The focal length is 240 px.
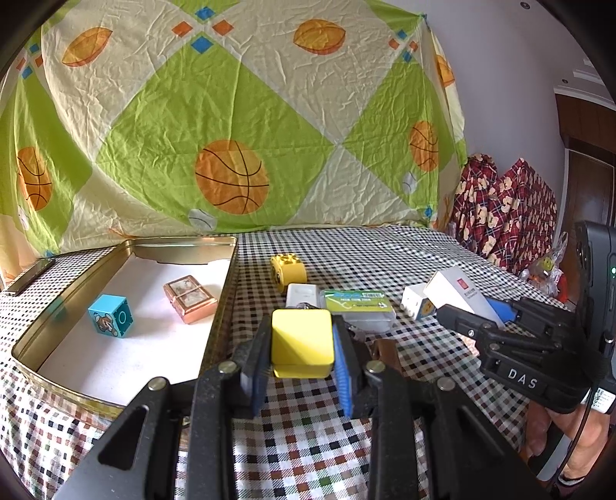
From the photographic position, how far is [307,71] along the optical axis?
15.61 inches

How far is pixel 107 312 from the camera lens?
0.547ft

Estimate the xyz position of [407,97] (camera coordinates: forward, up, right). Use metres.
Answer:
(0.496, 0.473, 0.303)

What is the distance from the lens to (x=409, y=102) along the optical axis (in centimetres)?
50.5

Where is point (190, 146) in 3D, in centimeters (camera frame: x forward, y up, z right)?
(38.4, 22.8, -21.7)

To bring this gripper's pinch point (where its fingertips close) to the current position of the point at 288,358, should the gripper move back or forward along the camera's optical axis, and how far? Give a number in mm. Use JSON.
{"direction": "back", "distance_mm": 30}

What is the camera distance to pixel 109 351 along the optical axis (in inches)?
6.22

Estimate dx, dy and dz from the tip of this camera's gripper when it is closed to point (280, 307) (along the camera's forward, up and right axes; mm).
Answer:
(141, -18, -24)

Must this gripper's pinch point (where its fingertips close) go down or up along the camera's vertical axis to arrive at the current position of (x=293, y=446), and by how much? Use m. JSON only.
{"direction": "down", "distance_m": 0.085}

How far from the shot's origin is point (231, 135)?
40.5 cm

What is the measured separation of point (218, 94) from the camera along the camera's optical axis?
358 mm

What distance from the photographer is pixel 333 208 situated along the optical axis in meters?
0.560

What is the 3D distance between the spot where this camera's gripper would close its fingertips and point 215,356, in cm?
7.0

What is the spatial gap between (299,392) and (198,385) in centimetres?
11.9

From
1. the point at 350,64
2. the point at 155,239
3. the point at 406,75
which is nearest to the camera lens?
the point at 155,239

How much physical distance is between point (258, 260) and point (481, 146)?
991 millimetres

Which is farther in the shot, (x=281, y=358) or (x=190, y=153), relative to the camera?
(x=190, y=153)

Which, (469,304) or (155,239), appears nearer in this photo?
(469,304)

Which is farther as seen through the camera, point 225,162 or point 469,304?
point 225,162

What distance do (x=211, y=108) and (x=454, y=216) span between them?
84.2 centimetres

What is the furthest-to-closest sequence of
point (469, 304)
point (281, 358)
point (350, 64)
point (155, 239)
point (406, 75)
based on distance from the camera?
1. point (406, 75)
2. point (350, 64)
3. point (155, 239)
4. point (469, 304)
5. point (281, 358)

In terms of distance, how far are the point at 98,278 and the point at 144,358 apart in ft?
0.531

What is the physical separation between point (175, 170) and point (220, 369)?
17.52 inches

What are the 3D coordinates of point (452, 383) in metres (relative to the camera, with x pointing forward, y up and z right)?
(0.062, -0.042, 0.053)

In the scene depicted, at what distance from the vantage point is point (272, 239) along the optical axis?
49.2cm

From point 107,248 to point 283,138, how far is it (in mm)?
469

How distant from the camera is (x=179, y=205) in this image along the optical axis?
1.429 ft
